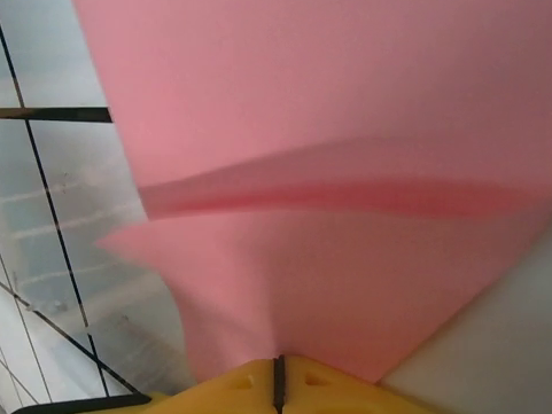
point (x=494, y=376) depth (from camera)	62mm.
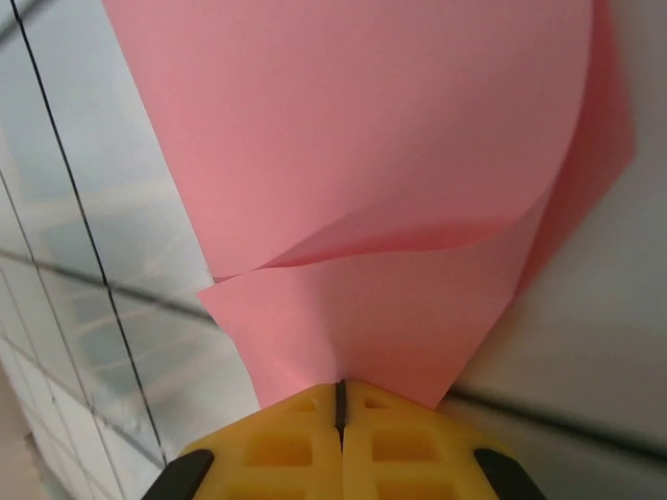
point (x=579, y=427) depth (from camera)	62mm.
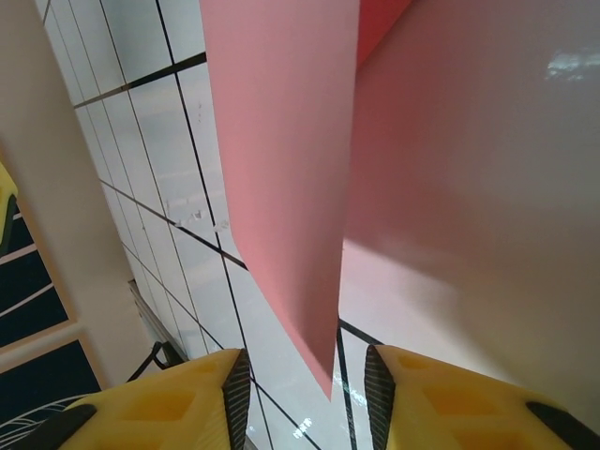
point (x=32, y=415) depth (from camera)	655mm.
